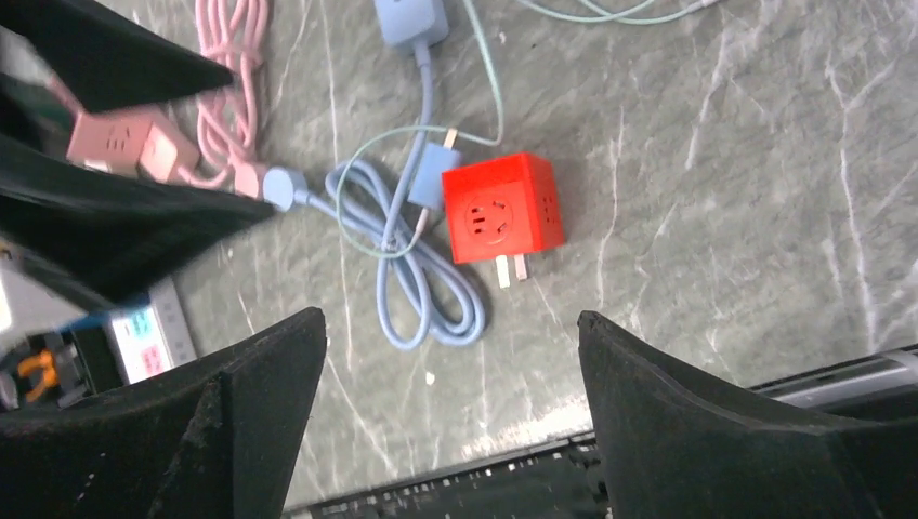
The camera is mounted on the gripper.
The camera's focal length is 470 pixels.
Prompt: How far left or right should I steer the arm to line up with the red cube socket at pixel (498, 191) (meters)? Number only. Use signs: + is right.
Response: 0.024

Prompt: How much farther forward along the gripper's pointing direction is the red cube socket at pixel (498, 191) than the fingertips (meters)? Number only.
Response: 0.129

